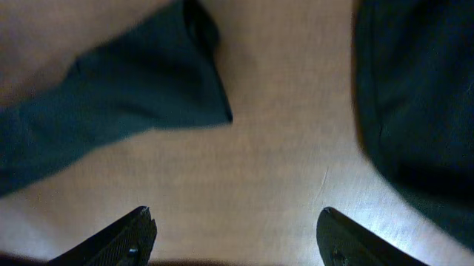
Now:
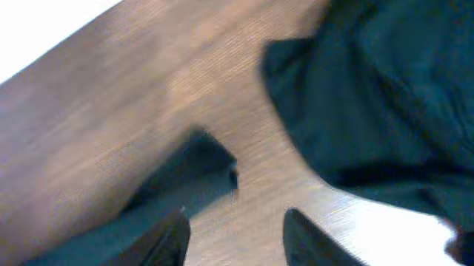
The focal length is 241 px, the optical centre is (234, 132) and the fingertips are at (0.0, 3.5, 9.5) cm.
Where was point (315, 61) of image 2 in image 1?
out of view
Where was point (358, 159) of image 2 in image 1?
[436, 159]
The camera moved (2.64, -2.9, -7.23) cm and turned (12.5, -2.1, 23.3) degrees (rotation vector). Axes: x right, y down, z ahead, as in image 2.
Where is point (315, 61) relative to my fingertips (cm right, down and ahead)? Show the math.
Same point in image 1: out of view, so can't triangulate
Depth by eye ≈ 23.1 cm
Right of the camera = (x - centre x) × depth / focal length = (315 - 234) × 23.1 / 241 = 7.8 cm
Down from the camera = (y - centre y) × depth / focal length = (61 - 132) × 23.1 / 241 = -6.8 cm
From the fingertips = (right, down, depth) - fingertips = (7.8, -6.8, 23.1) - (0.0, 3.5, 9.5) = (7.8, -10.3, 13.6) cm
Between the fingers? no
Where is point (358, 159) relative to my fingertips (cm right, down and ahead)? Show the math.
Same point in image 1: (436, 159)
Lens distortion: small
Corrected for the turn = (436, 159) rotated by (-12.5, 2.1, -23.3) degrees = (458, 125)
Disparity in x = 458 - 358 = 100 px
Pixels from centre = 458 - 234 = 224 px
Depth = (focal length × move right - pixels from centre × move ahead) / disparity = (241 × 2.64 - 224 × (-7.23)) / 100 = (636.24 - (-1619.52)) / 100 = 2255.76 / 100 = 22.6 cm
Right of the camera = (x - centre x) × depth / focal length = (358 - 234) × 22.6 / 241 = 11.6 cm
Down from the camera = (y - centre y) × depth / focal length = (159 - 132) × 22.6 / 241 = 2.5 cm
From the fingertips = (right, down, depth) - fingertips = (11.6, 2.5, 22.6) - (0.0, 3.5, 9.5) = (11.6, -1.0, 13.1) cm
Between the fingers? no
